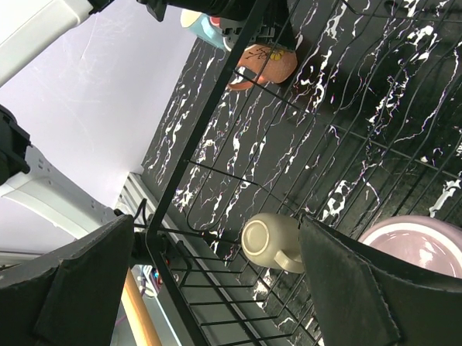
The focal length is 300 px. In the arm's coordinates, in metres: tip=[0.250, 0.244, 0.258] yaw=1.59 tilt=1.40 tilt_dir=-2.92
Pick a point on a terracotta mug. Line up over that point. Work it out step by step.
Terracotta mug: at (281, 64)
Going straight down, the gripper lands at: (400, 269)
Gap right in the image ≈ -0.071 m
Gap up in the image ≈ 0.292 m
Image right, in the arm's axes = (cos(yaw), sin(yaw)) = (cos(1.59), sin(1.59)) = (-0.019, 1.000)
Image up, in the arm's axes = (-sin(yaw), cos(yaw)) = (-1.000, -0.019)
Move = gap right × image right + gap up × image up = -0.071 × (-0.019, 1.000) + 0.292 × (-1.000, -0.019) = (-0.291, -0.077) m
New position = tip + move = (0.250, 0.244) + (-0.291, -0.077) = (-0.041, 0.167) m
Distance to move = √((-0.291)² + (-0.077)²) = 0.301 m
Lined up to begin with (within 0.02 m)? 0.301 ≥ 0.02, so no
